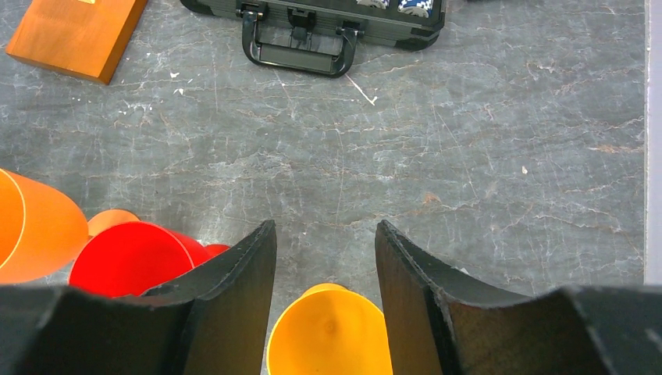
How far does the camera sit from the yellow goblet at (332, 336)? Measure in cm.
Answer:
Around 21.7 centimeters
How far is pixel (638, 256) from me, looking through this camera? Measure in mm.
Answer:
Around 390 millimeters
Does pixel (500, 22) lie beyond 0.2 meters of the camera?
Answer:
Yes
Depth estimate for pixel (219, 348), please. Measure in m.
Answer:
Around 0.071 meters
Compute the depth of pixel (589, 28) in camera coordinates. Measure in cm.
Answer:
Around 45.9 centimeters
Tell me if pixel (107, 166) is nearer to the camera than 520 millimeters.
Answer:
Yes
